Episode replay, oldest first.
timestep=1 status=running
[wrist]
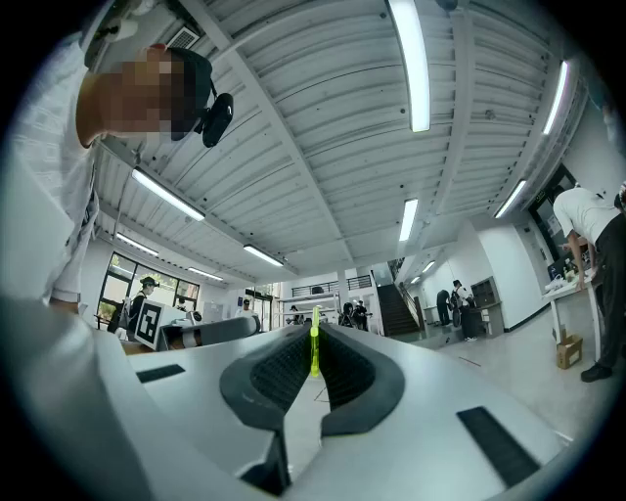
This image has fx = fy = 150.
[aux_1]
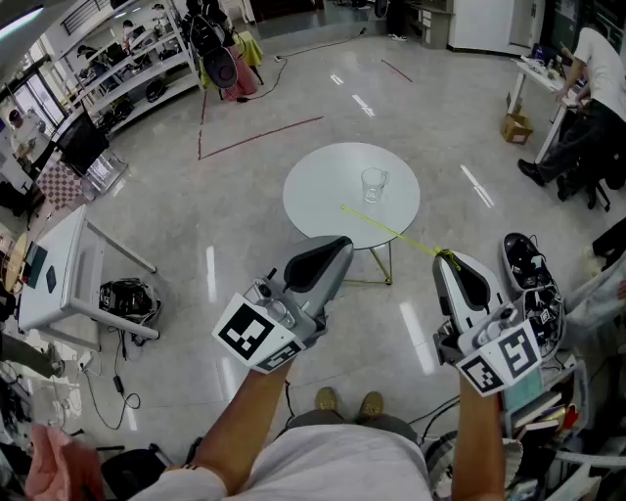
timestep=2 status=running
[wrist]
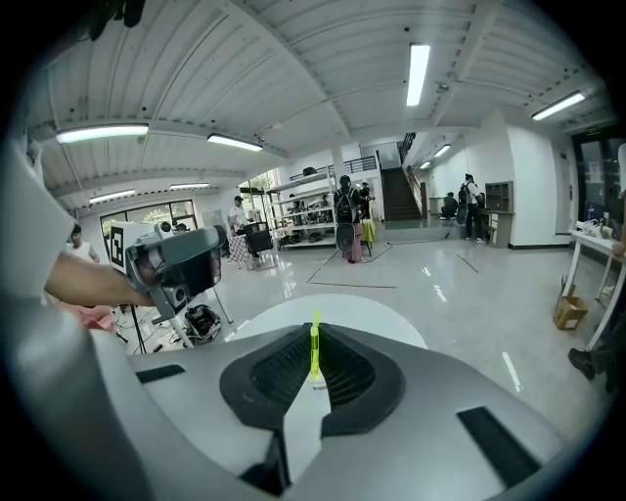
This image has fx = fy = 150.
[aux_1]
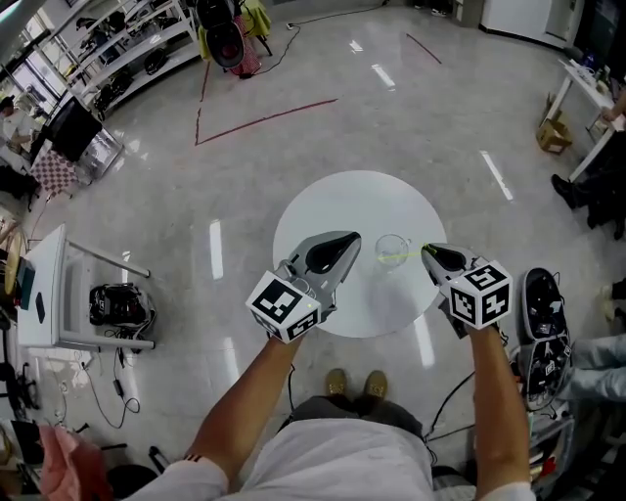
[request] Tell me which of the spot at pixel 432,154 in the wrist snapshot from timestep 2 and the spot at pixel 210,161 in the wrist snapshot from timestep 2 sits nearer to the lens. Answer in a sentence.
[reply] The spot at pixel 210,161 in the wrist snapshot from timestep 2 is the nearer one.
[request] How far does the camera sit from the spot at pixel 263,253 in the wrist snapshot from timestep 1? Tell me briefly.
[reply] Depth: 3.10 metres.
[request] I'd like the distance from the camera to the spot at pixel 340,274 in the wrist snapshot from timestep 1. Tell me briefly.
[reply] Estimated at 4.72 metres.
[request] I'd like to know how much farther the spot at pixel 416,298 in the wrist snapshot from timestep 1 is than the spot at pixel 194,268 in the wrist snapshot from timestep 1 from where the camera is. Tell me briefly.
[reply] by 1.18 metres
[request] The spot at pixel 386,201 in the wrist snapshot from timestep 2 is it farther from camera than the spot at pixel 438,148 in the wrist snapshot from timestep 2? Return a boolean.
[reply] true
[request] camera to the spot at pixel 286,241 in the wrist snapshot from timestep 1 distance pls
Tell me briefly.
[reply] Approximately 3.44 metres.
